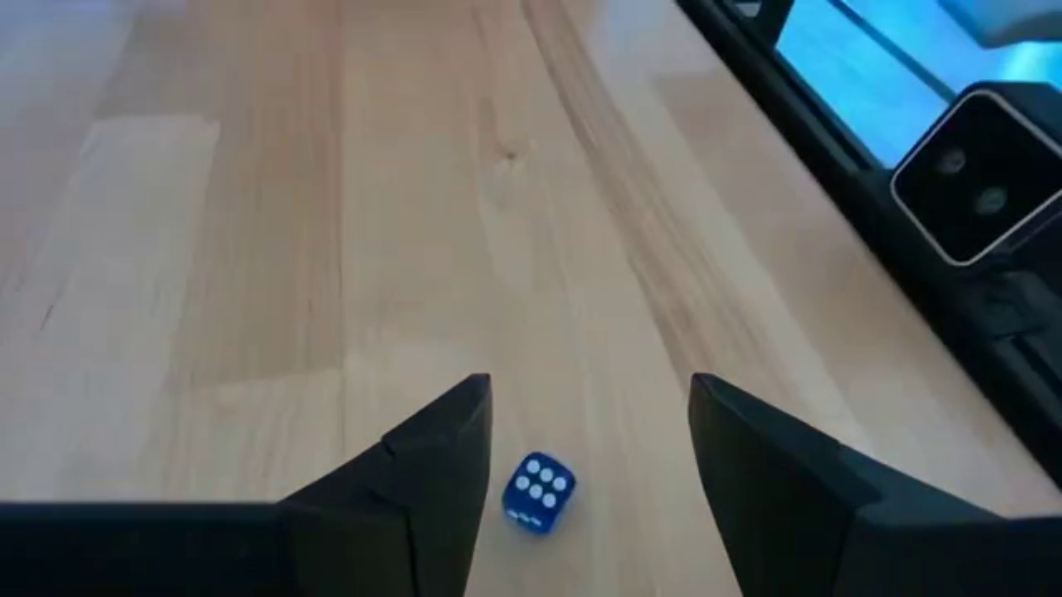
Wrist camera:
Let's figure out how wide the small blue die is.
0.6 inches.
